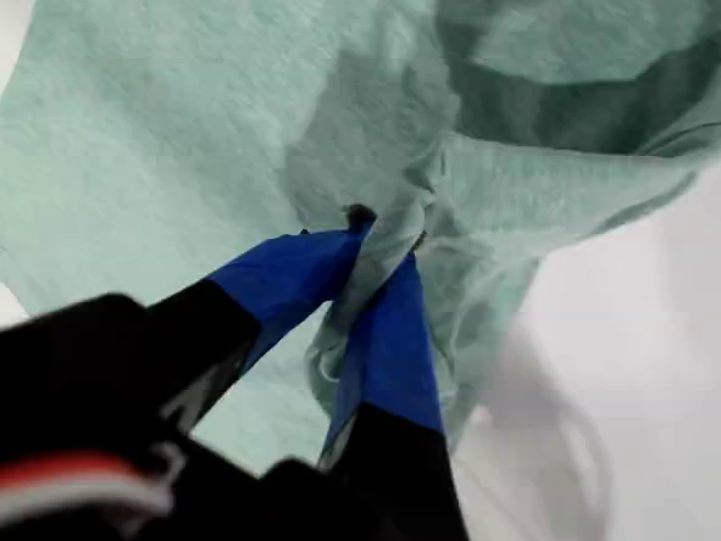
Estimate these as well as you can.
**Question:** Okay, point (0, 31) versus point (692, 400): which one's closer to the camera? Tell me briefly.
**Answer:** Closer: point (692, 400)

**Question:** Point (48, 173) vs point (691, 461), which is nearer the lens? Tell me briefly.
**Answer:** Point (691, 461), I think.

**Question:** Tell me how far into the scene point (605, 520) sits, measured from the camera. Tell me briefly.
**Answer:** Roughly 9.4 inches from the viewpoint.

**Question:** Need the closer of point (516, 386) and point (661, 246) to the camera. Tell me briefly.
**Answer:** point (661, 246)

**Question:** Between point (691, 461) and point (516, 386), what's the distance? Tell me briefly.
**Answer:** That's roughly 2.6 inches.

